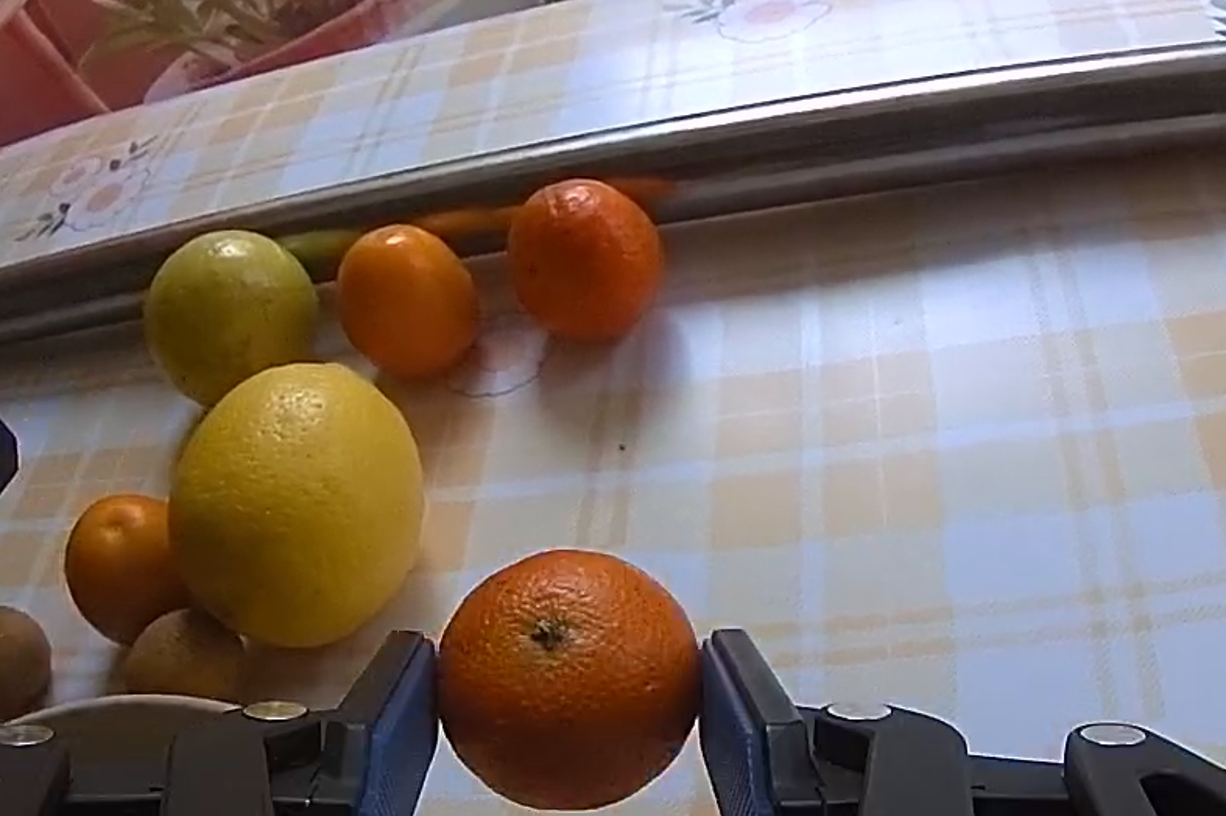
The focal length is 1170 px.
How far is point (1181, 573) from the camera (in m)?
0.201
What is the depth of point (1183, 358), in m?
0.232
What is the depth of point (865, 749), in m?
0.096
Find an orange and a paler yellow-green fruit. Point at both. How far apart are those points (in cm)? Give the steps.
Orange: at (564, 659), depth ≈ 12.5 cm
Paler yellow-green fruit: at (296, 483), depth ≈ 22.7 cm
Gap in the image plane ≈ 5.5 cm
Depth gap = 22.7 - 12.5 = 10.2 cm
Straight-line distance = √(gap in the image plane² + depth gap²) = √(5.5² + 10.2²) = 11.6 cm
